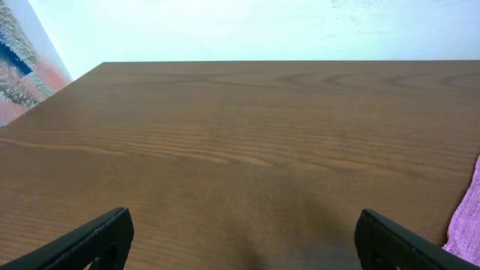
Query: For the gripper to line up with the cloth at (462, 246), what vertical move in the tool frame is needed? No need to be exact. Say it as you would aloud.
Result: Down one hundred eighteen millimetres.
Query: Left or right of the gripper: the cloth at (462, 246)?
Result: Right.
